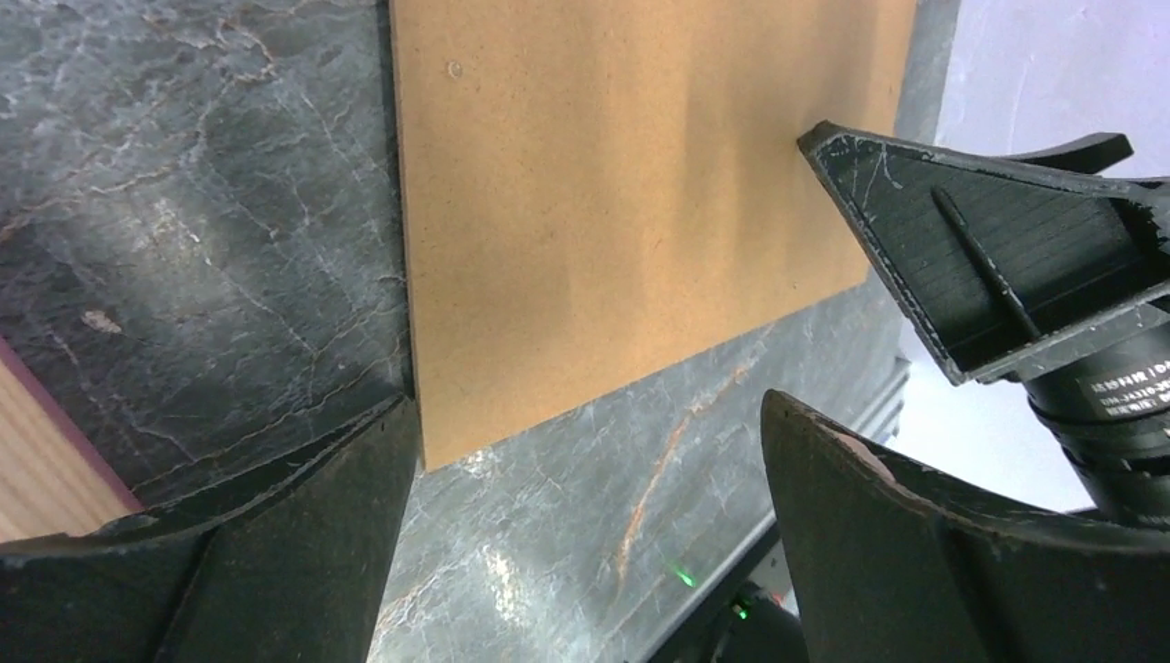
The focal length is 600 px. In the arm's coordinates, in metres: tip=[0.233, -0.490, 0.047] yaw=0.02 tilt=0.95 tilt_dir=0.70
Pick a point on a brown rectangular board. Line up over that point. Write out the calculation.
Brown rectangular board: at (627, 228)
Going straight down, the gripper lands at: (499, 371)
Offset right in the image ≈ 0.053 m
Offset up in the image ≈ 0.034 m
Image right, in the arm's axes = (cos(yaw), sin(yaw)) = (cos(0.02), sin(0.02)) = (1.000, 0.020)
Image up, in the arm's axes = (-sin(yaw), cos(yaw)) = (-0.020, 1.000)
Move = offset right · image right + offset up · image up = 0.053 · (1.000, 0.020) + 0.034 · (-0.020, 1.000) = (0.052, 0.035) m
Goal = tip + move = (0.233, -0.490) + (0.052, 0.035) = (0.285, -0.455) m
Length of the move = √(0.052² + 0.035²) = 0.063 m
Already lined up (within 0.02 m)? 0.063 ≥ 0.02, so no
